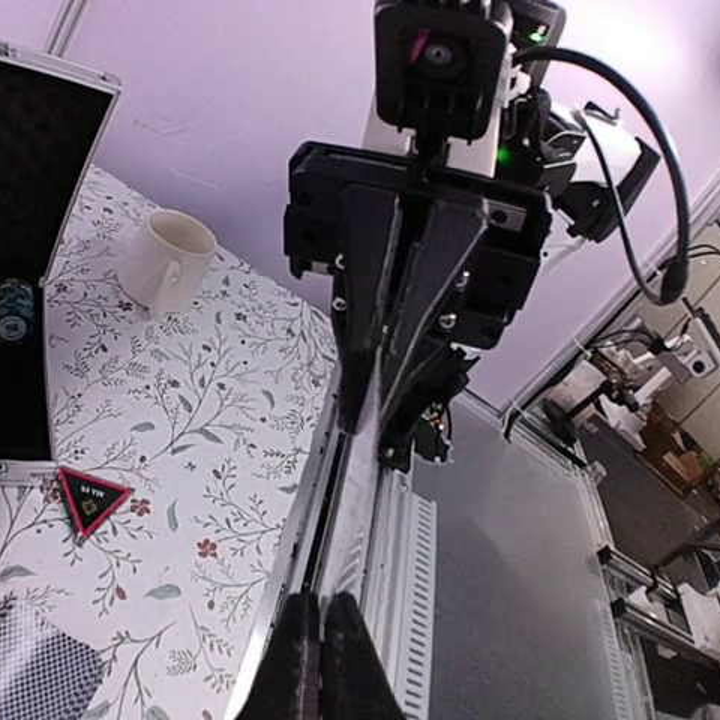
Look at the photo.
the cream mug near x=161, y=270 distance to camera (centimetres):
53.2
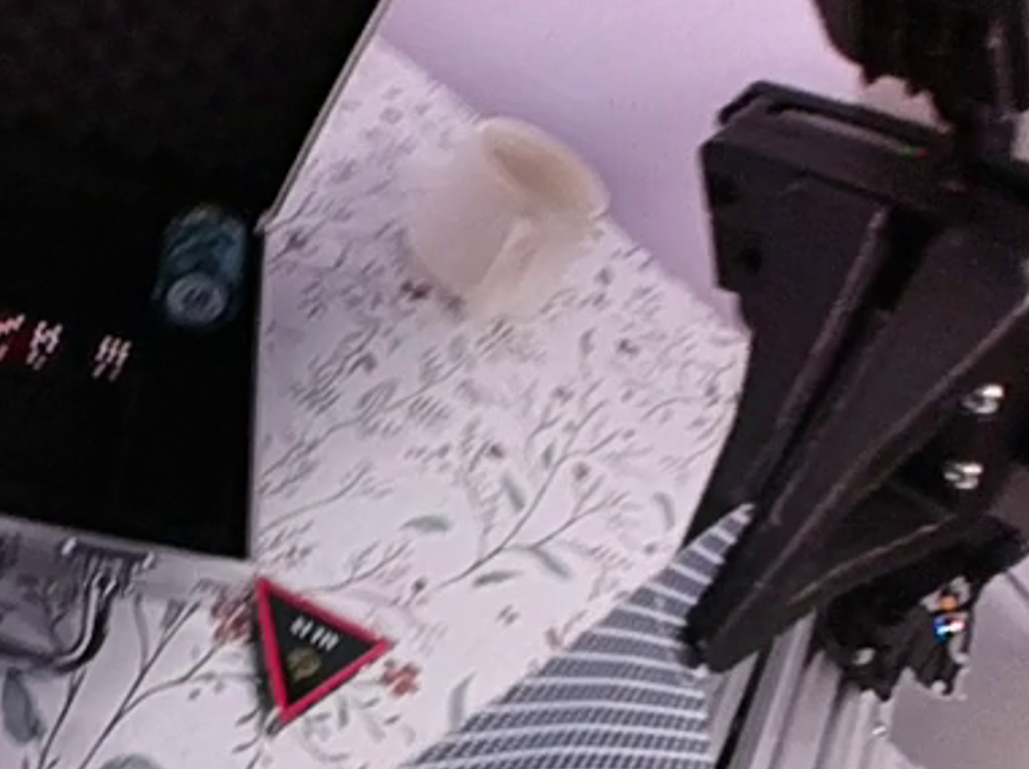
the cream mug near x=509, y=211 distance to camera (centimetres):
48.7
